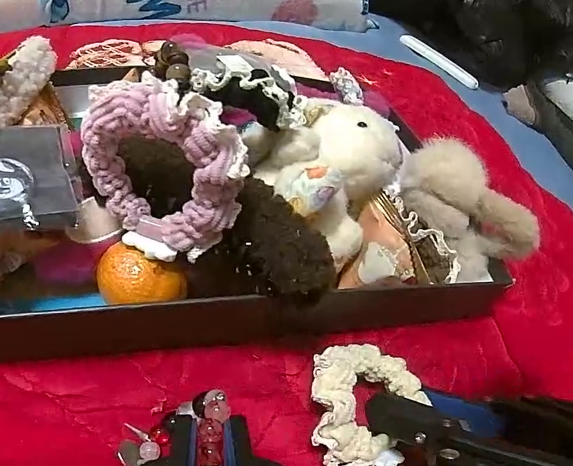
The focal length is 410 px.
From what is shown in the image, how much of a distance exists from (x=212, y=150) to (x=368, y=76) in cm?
41.0

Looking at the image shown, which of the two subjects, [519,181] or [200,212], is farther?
[519,181]

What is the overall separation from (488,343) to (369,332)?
0.306 feet

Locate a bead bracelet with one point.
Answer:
[210, 456]

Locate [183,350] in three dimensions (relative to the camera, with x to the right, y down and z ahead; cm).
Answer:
(-4.6, 5.3, 17.4)

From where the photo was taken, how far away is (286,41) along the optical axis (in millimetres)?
502

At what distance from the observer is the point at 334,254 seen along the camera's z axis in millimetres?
203

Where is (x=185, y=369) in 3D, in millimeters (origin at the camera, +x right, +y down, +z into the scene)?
(-44, 60, 169)

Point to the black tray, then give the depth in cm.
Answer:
(206,322), 16.3 cm

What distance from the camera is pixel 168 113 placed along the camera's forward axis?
122 mm

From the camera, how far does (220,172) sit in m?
0.131

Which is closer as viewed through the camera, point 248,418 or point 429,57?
point 248,418

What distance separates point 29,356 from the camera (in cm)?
14.2

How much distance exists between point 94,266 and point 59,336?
0.036 metres

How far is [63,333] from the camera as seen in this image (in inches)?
5.48

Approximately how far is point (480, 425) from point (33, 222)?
0.207 metres

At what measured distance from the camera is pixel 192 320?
15.9 centimetres

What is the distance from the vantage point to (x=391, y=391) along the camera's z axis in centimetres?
18.2

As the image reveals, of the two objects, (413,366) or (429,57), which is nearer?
(413,366)
